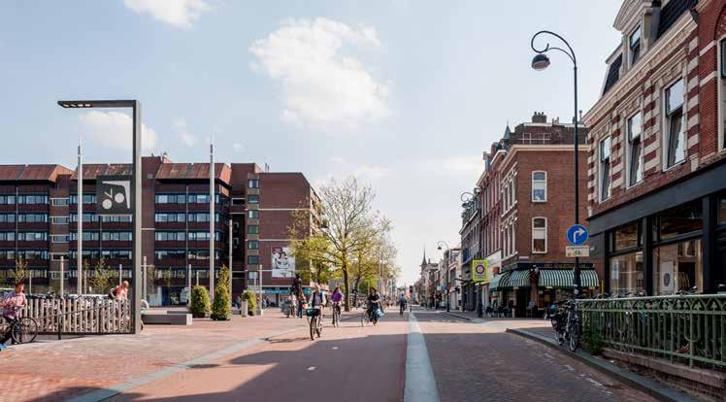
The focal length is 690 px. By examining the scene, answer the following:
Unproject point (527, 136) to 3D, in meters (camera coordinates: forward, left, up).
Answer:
(53.06, -12.64, 4.96)

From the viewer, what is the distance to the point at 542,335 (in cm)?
2091

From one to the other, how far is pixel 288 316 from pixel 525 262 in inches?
635

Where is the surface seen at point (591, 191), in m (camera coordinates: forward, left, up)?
(25.64, -8.48, 0.34)

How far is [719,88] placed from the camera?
1557 centimetres

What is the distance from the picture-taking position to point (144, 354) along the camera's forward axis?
14016 mm

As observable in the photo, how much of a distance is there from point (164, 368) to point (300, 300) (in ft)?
82.0

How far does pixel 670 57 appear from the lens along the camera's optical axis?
60.4ft

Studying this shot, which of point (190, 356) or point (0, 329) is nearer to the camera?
point (190, 356)

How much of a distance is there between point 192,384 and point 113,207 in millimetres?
10070

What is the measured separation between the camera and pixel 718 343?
327 inches

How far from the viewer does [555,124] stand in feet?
175

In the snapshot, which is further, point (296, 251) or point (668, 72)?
point (296, 251)

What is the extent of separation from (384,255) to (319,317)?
39.1 metres

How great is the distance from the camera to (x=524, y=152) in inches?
1831

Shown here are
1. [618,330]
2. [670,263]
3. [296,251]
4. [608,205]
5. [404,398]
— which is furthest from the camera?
[296,251]

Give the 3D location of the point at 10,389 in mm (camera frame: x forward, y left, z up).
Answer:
(9188, 4692, -2511)

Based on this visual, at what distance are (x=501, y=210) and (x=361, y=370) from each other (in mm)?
44322

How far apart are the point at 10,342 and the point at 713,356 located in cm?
1503

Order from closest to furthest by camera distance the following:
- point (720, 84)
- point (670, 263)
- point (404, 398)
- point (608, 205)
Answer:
1. point (404, 398)
2. point (720, 84)
3. point (670, 263)
4. point (608, 205)

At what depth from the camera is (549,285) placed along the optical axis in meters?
43.9

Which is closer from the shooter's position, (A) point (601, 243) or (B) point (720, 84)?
(B) point (720, 84)

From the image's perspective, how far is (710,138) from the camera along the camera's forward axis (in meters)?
15.8
